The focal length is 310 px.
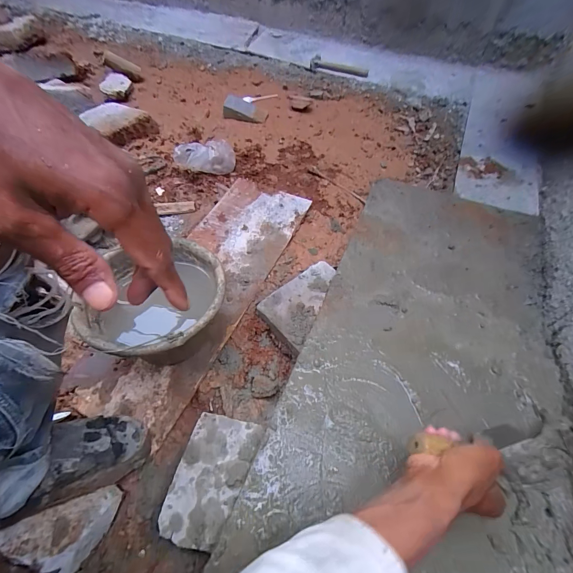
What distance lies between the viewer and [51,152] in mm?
162

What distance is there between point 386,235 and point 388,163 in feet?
1.390

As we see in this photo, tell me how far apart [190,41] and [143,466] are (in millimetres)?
1982

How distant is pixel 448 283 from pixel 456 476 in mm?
476

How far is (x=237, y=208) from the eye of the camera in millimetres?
951

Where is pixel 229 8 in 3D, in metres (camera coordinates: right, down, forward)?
(-0.310, -1.507, 1.698)

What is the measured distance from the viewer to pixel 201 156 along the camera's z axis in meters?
1.008

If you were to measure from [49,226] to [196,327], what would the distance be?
0.370m

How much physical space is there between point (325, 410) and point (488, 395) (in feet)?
1.001

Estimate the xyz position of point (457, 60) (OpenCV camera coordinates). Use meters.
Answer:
(0.795, -1.051, 1.458)

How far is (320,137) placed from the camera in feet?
3.946

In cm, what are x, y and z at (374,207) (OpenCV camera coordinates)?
(24.5, -21.9, 87.4)

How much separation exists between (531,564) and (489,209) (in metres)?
0.792

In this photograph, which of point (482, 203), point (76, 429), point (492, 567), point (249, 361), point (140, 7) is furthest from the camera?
point (140, 7)

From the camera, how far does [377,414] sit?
21.28 inches

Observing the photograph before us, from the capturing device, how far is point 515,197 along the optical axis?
933mm

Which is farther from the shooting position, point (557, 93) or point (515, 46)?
point (515, 46)

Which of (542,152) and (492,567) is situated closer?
(492,567)

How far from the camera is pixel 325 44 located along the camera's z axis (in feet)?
5.216

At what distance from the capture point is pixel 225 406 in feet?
2.072

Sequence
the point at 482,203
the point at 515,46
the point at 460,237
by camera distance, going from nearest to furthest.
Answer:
the point at 460,237
the point at 482,203
the point at 515,46

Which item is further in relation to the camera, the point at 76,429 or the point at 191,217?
the point at 191,217

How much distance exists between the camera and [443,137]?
1171 mm
